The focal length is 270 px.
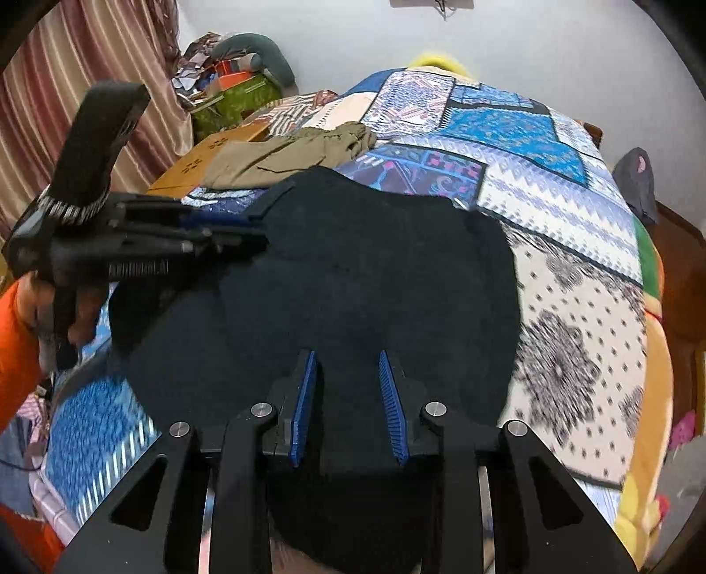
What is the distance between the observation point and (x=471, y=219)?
0.184m

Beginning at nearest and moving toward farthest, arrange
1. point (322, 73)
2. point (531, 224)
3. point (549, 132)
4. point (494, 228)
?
point (494, 228), point (531, 224), point (549, 132), point (322, 73)

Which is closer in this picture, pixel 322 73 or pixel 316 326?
pixel 316 326

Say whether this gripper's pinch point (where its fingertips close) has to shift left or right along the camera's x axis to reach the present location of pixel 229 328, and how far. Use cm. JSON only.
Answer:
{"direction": "left", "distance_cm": 6.8}

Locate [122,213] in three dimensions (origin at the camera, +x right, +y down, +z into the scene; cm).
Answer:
(-15.1, -5.5, 13.3)

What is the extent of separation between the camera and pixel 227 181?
1.361 ft

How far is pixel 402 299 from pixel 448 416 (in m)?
0.084

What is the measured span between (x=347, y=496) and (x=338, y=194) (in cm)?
19.8

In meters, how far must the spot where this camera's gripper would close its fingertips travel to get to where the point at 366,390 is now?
0.015

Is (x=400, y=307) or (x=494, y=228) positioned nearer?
(x=400, y=307)

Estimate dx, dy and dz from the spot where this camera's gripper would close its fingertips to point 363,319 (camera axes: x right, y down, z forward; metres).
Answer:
(0.009, -0.023, 0.012)

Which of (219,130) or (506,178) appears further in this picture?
(219,130)

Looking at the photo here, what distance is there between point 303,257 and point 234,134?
85.4 cm

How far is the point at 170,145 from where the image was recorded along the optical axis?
1260 mm

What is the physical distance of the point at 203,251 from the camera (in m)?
0.135

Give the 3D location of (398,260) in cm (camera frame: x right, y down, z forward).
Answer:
(3.3, -2.0, 16.4)

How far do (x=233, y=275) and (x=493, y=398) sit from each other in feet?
0.564

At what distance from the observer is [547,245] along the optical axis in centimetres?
20.6

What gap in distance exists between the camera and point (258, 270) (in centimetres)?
17.0

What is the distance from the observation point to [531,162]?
0.248 m

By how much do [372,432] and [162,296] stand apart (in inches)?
6.51

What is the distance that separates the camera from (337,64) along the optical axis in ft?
3.783

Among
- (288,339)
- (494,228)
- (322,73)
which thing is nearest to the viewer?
(288,339)

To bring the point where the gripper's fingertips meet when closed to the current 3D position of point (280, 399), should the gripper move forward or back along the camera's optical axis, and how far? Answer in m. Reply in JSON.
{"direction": "back", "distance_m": 0.047}

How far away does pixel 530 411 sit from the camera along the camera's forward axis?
12.2 centimetres

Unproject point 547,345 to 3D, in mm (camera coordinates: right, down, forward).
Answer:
(145, 37, 152)

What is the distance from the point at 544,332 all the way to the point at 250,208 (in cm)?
24.8
